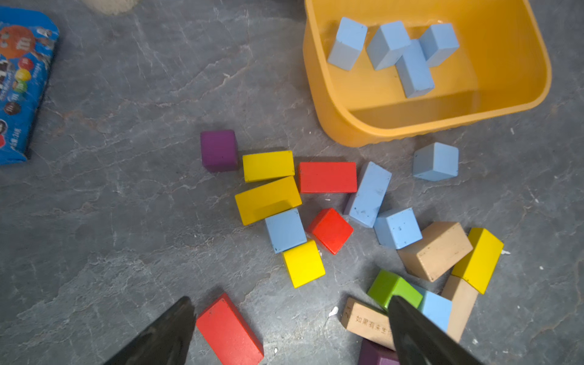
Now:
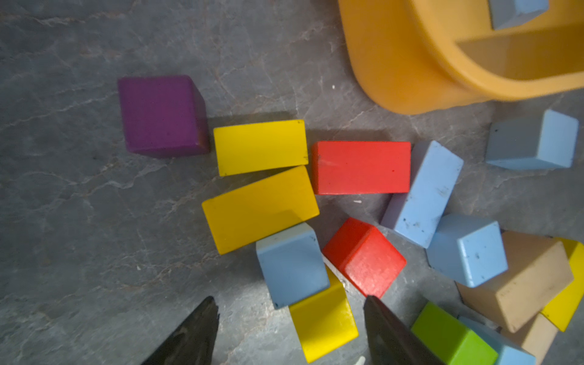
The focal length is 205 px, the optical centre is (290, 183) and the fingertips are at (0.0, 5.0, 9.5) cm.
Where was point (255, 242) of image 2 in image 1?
[264, 218]
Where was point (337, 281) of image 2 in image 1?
[312, 240]
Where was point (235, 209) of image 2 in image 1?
[253, 199]
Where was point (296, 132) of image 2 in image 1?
[287, 157]
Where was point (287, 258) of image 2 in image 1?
[282, 225]
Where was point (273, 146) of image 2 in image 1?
[274, 165]
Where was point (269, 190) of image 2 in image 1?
[272, 189]
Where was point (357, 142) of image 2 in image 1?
[323, 163]
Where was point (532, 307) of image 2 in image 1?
[444, 265]
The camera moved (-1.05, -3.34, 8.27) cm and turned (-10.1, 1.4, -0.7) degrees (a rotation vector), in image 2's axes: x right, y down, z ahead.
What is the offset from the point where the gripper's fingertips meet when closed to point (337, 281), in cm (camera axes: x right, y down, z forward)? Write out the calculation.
Same point in image 1: (312, 240)
Lens distortion: small
Without the rotation = (312, 240) rotated by (10.1, -1.4, 0.7) degrees = (306, 203)
Disparity in y = 203 - 281 = -78 px
Pixels from centre = 203 - 183 = 20 px
Depth = (focal length * move down - pixels from centre * move ahead) / disparity = (205 * (-3.34) - 20 * 8.27) / (-78) = (-684.7 - 165.4) / (-78) = -850.1 / (-78) = 10.9 cm
Right of the camera ~ 2.5 cm
Down from the camera ~ 4.9 cm
From the fingertips = (right, down, depth) - fingertips = (2.5, 4.9, 10.9) - (0.0, 5.0, 9.5) = (2.5, -0.1, 1.4) cm
If I closed now, would that point be between the fingertips? maybe
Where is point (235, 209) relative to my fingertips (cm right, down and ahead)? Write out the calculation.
Same point in image 1: (253, 199)
Lens distortion: small
Without the rotation = (253, 199) rotated by (10.1, -1.4, 0.7) degrees = (248, 162)
Disparity in y = 162 - 209 = -47 px
Pixels from centre = 162 - 183 = -21 px
Depth = (focal length * move down - pixels from centre * move ahead) / disparity = (205 * (-3.34) - (-21) * 8.27) / (-47) = (-684.7 - (-173.67)) / (-47) = -511.03 / (-47) = 10.9 cm
Right of the camera = (x - centre x) * depth / focal length = (235 - 290) * 10.9 / 205 = -2.9 cm
Down from the camera = (y - centre y) * depth / focal length = (209 - 183) * 10.9 / 205 = 1.4 cm
From the fingertips = (right, down, depth) - fingertips = (-2.9, 1.4, 10.9) - (0.0, 5.0, 9.5) = (-2.9, -3.6, 1.4) cm
If I closed now, would that point be between the fingertips? no
